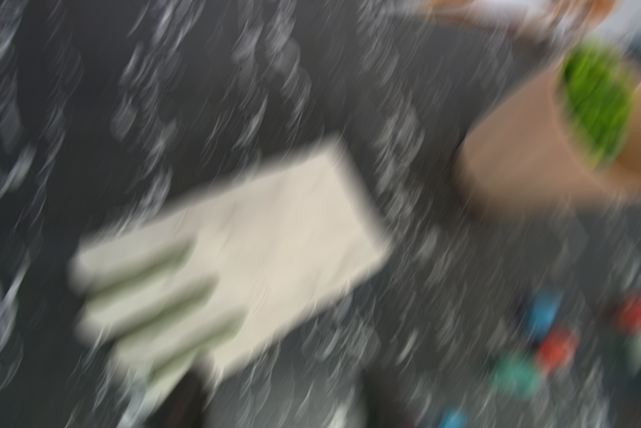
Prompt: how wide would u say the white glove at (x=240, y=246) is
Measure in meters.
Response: 0.135 metres

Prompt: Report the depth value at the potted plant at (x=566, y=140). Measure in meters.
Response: 0.235 metres

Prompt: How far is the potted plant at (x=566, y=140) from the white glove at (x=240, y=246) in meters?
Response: 0.283 metres

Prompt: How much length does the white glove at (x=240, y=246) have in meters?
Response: 0.255 metres

